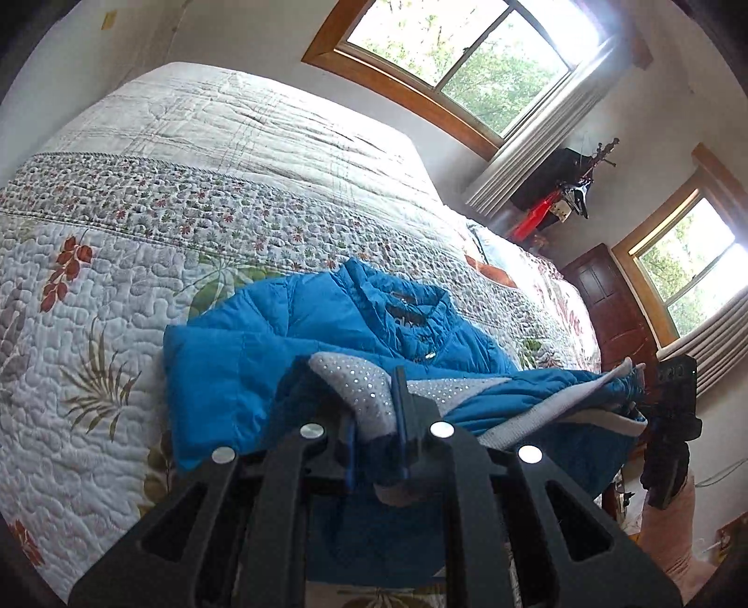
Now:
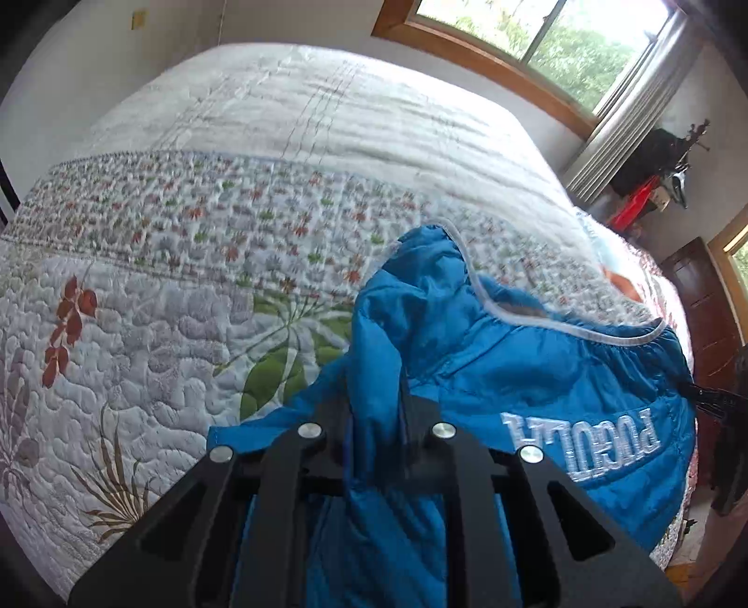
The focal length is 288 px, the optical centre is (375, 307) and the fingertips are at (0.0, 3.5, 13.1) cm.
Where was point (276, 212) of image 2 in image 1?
[213, 207]
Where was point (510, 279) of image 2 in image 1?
[367, 255]
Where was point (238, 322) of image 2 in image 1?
[189, 268]
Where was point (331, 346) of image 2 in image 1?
[243, 283]
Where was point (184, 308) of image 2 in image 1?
[155, 259]
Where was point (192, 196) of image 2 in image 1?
[159, 192]
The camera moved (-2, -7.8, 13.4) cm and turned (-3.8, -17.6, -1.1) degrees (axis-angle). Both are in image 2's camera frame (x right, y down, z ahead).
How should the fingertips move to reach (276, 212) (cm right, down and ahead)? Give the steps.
Same point in image 1: (213, 207)
Lens distortion: too large to triangulate
Depth by eye ≈ 23.6 cm
Right of the camera ≈ -8.8 cm
Down from the camera ≈ -8.5 cm
From the fingertips = (right, down, depth) − fingertips = (-8.8, -8.5, 23.6) − (0.0, 3.5, 13.1) = (-8.8, -12.0, 10.5) cm
Between the fingers? no
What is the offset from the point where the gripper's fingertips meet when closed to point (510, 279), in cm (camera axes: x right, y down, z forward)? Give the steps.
Same point in image 1: (367, 255)
Lens distortion: too large to triangulate
Depth by eye ≈ 28.1 cm
Right of the camera ≈ 14.3 cm
Down from the camera ≈ -3.0 cm
From the fingertips = (right, down, depth) − fingertips = (14.3, -3.0, 28.1) − (0.0, 3.5, 13.1) = (14.3, -6.5, 15.0) cm
Between the fingers? no
